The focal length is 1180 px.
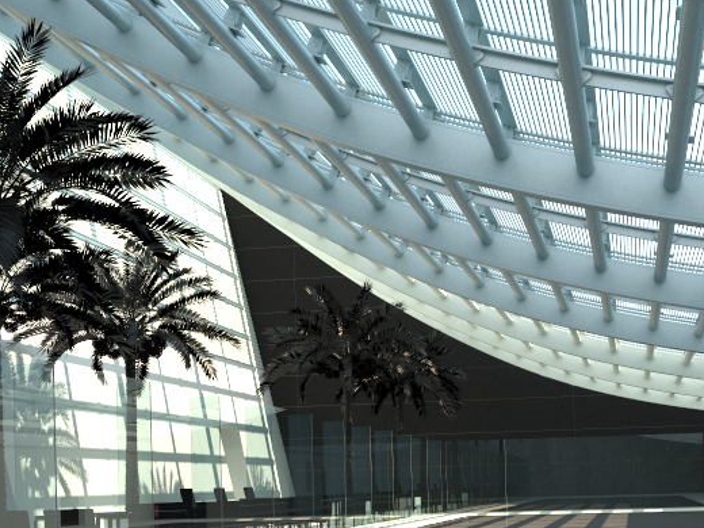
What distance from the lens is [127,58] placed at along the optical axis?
14.7 meters

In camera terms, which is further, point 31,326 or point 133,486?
point 31,326

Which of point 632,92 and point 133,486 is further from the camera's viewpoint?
point 133,486

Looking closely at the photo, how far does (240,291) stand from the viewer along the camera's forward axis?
46.2 metres

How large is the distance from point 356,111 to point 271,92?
104 cm

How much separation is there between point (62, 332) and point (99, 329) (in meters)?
1.63

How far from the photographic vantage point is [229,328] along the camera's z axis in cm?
4337

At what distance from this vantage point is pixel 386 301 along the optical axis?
147 ft

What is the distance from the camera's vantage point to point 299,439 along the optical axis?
24.2 metres

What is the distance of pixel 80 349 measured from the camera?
30676mm

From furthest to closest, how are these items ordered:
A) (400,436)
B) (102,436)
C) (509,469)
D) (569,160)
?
1. (509,469)
2. (400,436)
3. (102,436)
4. (569,160)

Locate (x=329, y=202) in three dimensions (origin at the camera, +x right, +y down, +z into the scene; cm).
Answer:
(-36, -99, 2030)

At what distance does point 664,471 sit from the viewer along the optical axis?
40594mm

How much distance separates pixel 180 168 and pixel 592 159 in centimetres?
3208

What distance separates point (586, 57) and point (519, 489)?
32.7m

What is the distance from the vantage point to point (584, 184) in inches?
520

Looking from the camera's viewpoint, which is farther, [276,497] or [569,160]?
[276,497]

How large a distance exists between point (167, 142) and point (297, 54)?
16191 millimetres

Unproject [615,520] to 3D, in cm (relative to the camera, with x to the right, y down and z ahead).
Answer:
(717, 693, 3120)

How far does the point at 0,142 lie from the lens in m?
13.7

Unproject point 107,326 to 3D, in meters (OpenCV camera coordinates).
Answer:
(-4.54, 1.21, 22.53)

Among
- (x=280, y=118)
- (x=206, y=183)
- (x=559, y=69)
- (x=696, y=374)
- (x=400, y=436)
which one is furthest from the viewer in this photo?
(x=206, y=183)

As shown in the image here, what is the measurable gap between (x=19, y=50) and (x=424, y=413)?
29529mm
